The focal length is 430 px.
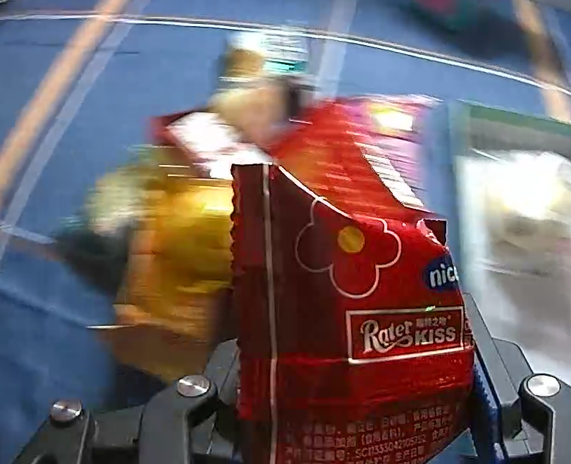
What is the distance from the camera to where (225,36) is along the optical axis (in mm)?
340

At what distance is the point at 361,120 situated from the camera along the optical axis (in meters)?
0.260

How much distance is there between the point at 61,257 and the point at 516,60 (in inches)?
16.07

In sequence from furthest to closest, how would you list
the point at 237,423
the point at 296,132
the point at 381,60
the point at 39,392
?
1. the point at 381,60
2. the point at 296,132
3. the point at 39,392
4. the point at 237,423

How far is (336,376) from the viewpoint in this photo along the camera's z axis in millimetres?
74

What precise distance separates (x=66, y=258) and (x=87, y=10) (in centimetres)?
26.4

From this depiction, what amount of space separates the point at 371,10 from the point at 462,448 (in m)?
0.363

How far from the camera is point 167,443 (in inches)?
2.70

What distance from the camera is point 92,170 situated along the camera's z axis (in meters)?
0.281

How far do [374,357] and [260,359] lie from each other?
21mm

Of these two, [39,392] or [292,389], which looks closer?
[292,389]

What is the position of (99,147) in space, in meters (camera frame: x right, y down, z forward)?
(-0.137, -0.057, 0.290)

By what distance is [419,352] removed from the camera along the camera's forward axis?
80 mm

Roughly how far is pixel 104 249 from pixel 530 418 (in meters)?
0.228

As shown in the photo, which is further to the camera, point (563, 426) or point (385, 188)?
point (385, 188)

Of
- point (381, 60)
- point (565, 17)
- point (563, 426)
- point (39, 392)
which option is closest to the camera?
point (563, 426)

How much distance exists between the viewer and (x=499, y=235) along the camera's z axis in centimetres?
23.3

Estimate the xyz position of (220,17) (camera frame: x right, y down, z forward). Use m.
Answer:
(-0.064, -0.187, 0.351)

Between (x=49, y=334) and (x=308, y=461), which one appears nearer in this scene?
(x=308, y=461)

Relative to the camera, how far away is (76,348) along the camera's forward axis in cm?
22.9

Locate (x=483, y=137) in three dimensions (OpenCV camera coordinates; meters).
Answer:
(0.140, -0.067, 0.280)

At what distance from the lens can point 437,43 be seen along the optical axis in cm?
34.3
